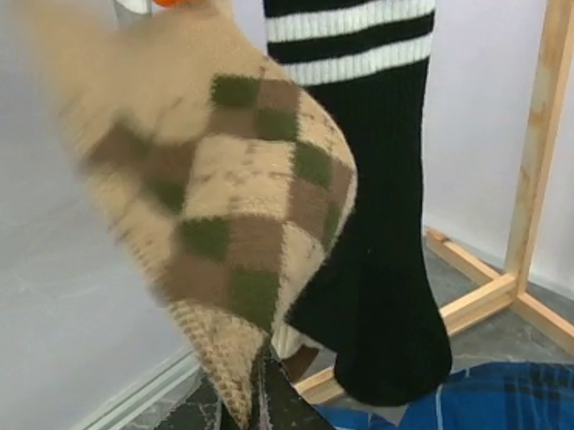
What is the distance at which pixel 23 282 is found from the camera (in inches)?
21.70

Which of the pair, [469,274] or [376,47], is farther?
[469,274]

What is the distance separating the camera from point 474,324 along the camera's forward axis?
65.0cm

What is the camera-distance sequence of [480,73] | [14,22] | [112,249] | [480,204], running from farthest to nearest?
[480,204] > [480,73] > [112,249] > [14,22]

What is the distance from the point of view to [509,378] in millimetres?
425

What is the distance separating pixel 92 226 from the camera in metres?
0.58

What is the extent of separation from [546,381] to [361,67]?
0.987ft

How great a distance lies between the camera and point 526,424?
40.5 cm

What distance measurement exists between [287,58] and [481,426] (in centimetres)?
30.1

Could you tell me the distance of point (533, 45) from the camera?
62.3 cm

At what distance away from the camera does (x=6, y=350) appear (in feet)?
1.84

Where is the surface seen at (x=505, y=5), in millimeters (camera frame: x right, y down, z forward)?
(214, -204, 625)

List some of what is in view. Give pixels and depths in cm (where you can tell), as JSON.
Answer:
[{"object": "black sock", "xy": [365, 132], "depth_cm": 24.8}, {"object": "argyle sock", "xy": [226, 209]}]

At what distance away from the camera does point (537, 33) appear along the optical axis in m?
0.61

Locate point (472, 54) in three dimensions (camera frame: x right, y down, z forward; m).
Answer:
(0.198, -0.170, 0.676)

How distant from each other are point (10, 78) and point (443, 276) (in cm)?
51.2

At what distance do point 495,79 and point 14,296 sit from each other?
1.763ft

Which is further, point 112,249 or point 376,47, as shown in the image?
point 112,249
